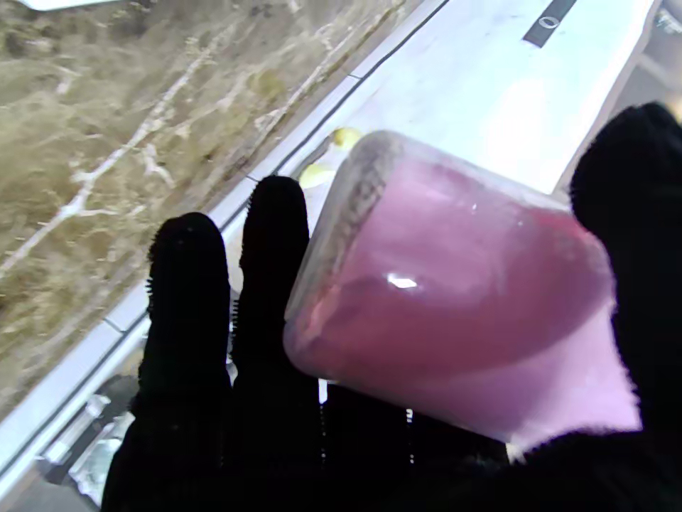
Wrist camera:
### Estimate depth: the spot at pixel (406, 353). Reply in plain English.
The depth of the spot at pixel (406, 353) is 0.085 m.

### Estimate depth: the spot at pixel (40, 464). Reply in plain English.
The depth of the spot at pixel (40, 464) is 0.399 m.

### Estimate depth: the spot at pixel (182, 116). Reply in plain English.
The depth of the spot at pixel (182, 116) is 0.331 m.

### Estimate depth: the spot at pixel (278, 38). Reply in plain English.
The depth of the spot at pixel (278, 38) is 0.376 m.

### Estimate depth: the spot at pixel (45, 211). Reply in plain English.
The depth of the spot at pixel (45, 211) is 0.272 m.

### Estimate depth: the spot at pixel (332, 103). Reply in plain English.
The depth of the spot at pixel (332, 103) is 0.578 m.

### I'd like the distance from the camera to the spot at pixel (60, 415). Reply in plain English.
The spot at pixel (60, 415) lies at roughly 0.415 m from the camera.

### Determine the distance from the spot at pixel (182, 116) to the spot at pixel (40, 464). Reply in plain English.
Taking depth into account, the spot at pixel (182, 116) and the spot at pixel (40, 464) are 0.368 m apart.

